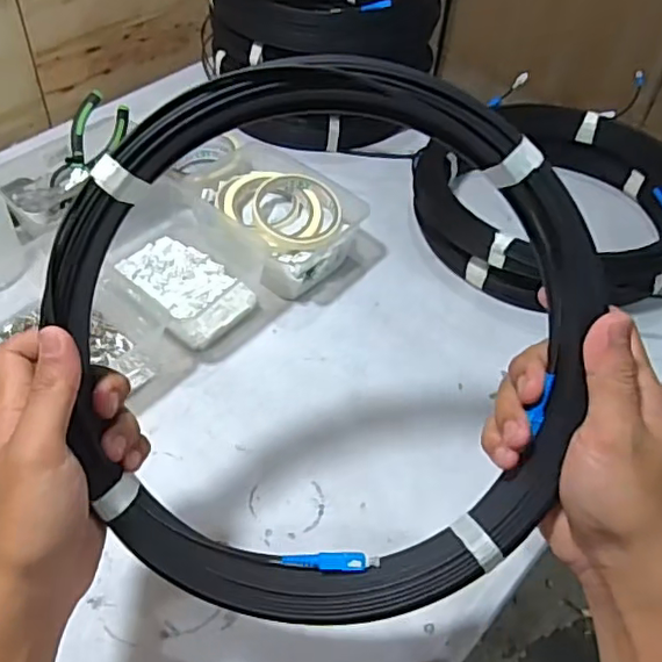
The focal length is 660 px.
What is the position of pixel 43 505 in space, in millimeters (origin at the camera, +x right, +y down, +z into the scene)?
(-122, 74, 272)

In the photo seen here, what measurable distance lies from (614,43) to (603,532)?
4.125ft

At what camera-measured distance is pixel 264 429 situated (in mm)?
568

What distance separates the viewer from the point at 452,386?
0.59 m

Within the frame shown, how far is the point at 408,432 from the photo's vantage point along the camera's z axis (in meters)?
0.56

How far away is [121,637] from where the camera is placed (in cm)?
44.4

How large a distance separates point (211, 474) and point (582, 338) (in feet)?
1.04

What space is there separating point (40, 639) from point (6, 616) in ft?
0.08

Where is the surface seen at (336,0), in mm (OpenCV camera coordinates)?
(6, -456, 928)

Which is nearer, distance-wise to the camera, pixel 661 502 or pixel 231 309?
pixel 661 502

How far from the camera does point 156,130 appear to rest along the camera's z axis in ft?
0.99

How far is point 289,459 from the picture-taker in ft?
1.80

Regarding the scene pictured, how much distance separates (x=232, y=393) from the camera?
1.946ft

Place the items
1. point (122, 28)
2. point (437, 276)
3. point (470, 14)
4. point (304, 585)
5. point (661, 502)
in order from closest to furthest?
point (661, 502) < point (304, 585) < point (437, 276) < point (122, 28) < point (470, 14)

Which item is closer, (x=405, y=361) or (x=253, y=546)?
(x=253, y=546)

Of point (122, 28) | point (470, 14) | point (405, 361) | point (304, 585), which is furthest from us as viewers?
point (470, 14)

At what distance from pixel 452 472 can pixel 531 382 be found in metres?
0.20

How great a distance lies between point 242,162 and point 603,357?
0.53 metres

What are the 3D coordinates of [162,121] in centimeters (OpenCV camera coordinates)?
(-7.7, -9.5, 29.9)

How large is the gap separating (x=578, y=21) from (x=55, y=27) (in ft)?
3.25

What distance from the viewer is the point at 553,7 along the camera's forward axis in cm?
136.7

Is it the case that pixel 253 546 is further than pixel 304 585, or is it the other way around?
pixel 253 546

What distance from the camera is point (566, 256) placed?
32.8 centimetres
